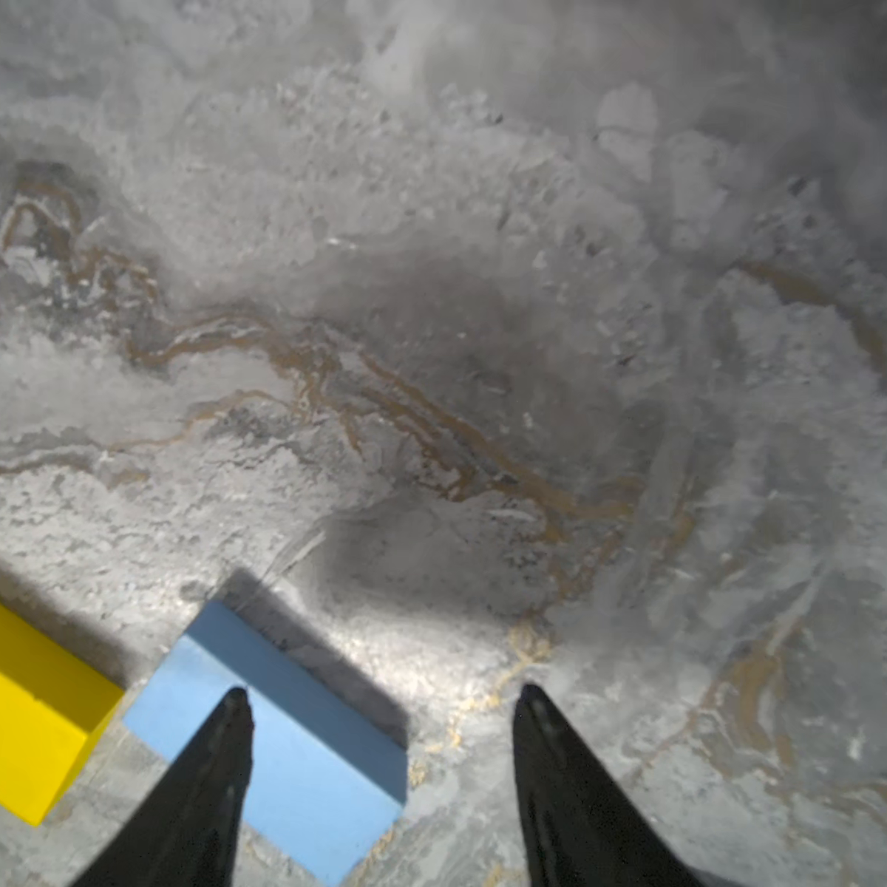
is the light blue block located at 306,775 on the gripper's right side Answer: No.
